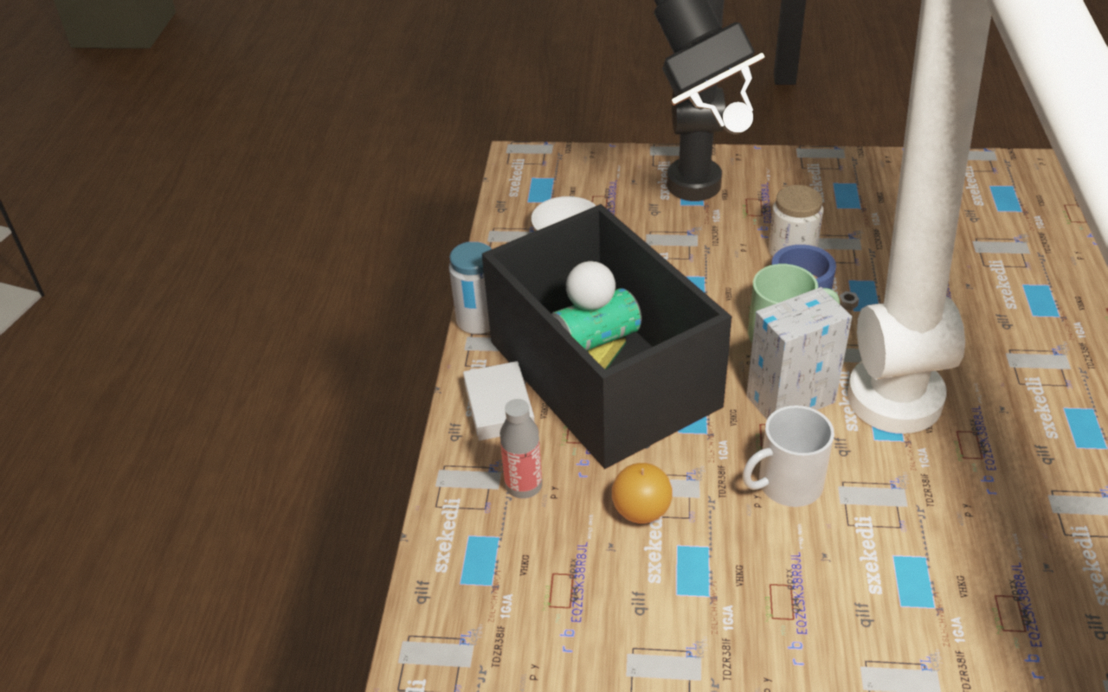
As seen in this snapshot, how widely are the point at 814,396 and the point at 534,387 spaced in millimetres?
387

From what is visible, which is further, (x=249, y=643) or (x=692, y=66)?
(x=249, y=643)

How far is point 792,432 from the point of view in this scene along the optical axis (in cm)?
144.6

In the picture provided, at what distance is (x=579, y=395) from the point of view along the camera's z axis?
1.454m

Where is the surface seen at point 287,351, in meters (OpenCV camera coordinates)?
(-0.615, 0.013, 2.589)

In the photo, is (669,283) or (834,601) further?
(669,283)

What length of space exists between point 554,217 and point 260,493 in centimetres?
89.0

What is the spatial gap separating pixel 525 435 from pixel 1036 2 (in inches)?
28.74

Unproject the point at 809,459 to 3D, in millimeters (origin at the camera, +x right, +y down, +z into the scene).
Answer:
(311, 138, 1363)

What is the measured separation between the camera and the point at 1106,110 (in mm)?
943

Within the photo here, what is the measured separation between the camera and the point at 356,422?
2.416 m

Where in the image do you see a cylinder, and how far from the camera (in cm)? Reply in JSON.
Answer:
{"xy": [737, 118], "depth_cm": 146.5}

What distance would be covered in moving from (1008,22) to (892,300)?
17.80 inches

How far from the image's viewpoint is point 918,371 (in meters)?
1.451

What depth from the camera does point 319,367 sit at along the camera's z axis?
2547 mm

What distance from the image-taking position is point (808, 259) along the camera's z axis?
5.706ft

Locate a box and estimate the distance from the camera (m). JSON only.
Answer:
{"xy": [493, 396], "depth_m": 1.550}

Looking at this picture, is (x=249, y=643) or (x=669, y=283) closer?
(x=669, y=283)

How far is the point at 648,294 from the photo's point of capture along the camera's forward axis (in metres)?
1.589
